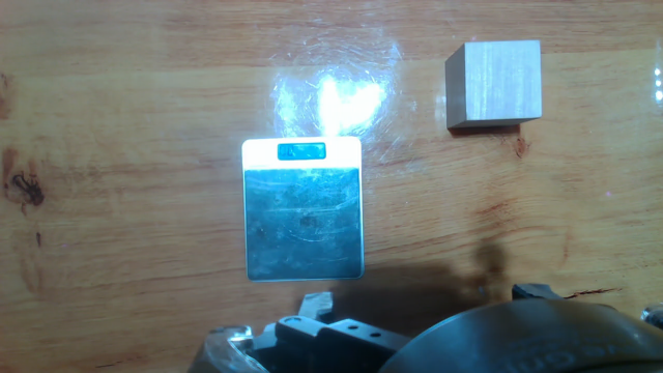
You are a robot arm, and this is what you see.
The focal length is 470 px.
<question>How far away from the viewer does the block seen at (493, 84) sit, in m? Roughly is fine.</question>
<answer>0.36 metres</answer>
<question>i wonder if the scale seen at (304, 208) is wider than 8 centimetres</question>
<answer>yep</answer>
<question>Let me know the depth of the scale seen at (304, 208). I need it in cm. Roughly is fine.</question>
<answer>41 centimetres</answer>
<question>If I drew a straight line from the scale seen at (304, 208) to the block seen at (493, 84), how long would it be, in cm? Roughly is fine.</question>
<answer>19 centimetres</answer>
